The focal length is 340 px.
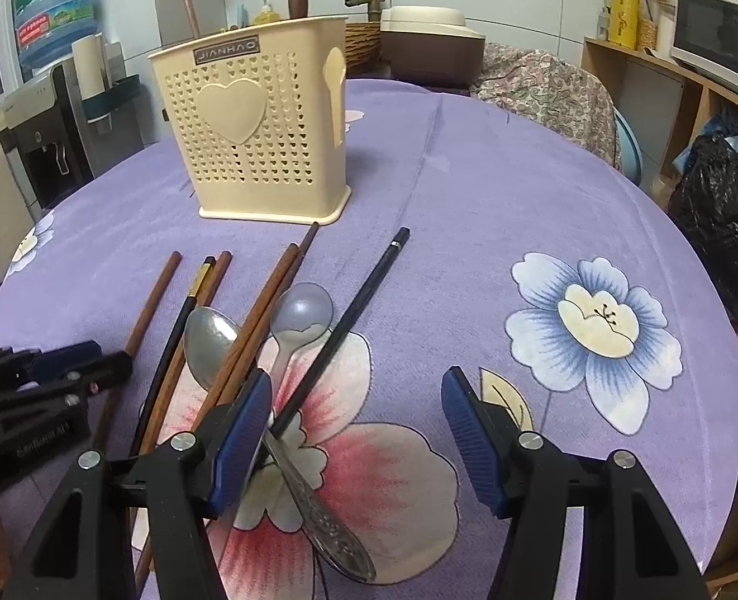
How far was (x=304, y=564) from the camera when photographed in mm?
108

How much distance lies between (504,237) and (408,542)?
21.5 cm

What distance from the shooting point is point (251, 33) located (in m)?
0.154

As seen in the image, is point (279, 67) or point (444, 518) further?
point (279, 67)

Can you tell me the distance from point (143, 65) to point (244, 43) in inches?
35.54

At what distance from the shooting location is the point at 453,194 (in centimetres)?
28.9

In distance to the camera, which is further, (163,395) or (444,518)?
(163,395)

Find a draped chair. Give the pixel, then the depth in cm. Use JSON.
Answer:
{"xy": [546, 87], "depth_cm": 57.2}

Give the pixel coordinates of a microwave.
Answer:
[718,37]

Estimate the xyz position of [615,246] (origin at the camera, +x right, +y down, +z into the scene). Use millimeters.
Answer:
(215, -44, 239)

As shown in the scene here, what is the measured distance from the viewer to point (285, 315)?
0.188 meters

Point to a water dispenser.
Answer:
(48,143)

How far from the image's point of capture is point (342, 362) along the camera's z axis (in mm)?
178

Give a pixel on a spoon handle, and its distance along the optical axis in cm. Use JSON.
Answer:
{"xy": [322, 517], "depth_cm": 11.8}

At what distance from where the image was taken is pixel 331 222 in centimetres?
26.3

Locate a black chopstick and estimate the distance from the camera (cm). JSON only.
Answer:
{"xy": [346, 326], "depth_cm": 19.0}

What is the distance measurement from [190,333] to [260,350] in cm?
4.1

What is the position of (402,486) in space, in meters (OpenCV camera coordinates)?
(0.015, 0.081, 0.133)

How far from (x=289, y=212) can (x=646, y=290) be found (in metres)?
0.294

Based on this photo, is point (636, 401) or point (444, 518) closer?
point (444, 518)

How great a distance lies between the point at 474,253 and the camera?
23.5 cm

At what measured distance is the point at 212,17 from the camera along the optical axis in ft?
2.539
